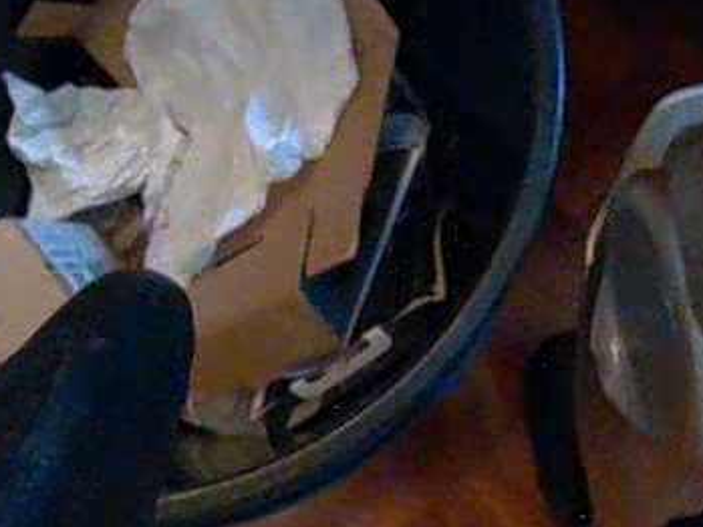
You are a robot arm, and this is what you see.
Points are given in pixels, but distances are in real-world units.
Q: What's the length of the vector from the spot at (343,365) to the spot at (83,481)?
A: about 23.2cm
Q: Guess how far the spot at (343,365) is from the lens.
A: about 30.0cm
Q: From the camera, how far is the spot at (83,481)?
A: about 6.9cm
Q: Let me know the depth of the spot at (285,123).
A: about 29.3cm
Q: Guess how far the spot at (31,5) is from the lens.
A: about 34.5cm
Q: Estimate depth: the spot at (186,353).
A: about 10.1cm
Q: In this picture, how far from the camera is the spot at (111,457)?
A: about 7.5cm
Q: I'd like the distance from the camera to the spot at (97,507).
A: about 7.1cm
